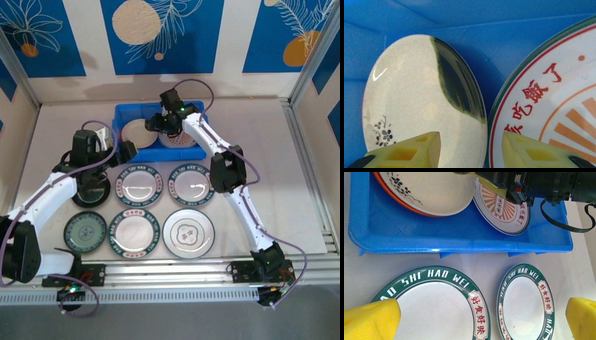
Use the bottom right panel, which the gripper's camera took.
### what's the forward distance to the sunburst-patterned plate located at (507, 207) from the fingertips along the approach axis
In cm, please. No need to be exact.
30cm

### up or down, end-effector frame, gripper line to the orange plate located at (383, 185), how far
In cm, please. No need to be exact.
5cm up

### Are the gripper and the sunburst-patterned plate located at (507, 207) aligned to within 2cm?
No

